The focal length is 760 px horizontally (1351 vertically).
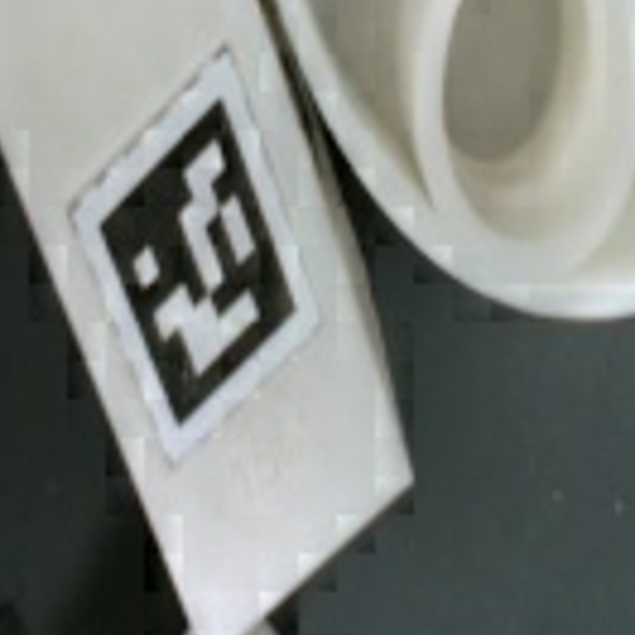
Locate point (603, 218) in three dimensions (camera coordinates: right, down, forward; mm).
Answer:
(40, -8, 106)

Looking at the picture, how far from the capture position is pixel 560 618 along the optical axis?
15.5 centimetres

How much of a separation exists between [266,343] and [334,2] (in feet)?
0.115

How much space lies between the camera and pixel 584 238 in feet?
0.350

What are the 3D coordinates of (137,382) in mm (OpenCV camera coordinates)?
(-26, 5, 107)

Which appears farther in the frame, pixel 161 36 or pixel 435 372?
pixel 435 372

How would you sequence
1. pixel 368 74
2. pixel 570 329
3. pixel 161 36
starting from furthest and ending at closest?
pixel 570 329
pixel 368 74
pixel 161 36

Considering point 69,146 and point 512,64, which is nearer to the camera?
point 69,146

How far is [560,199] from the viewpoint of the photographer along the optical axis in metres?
0.113

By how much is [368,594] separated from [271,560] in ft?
0.147

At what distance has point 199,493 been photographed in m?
0.111

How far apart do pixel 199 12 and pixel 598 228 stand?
0.188 feet

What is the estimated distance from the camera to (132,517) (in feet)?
0.486

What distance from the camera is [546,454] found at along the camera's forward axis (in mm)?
148

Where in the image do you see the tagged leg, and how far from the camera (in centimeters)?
[204, 266], 10.4 centimeters

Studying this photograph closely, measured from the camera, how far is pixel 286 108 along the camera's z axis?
0.330 ft

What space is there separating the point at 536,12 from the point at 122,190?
0.237ft

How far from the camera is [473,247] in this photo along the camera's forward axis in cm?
10.7
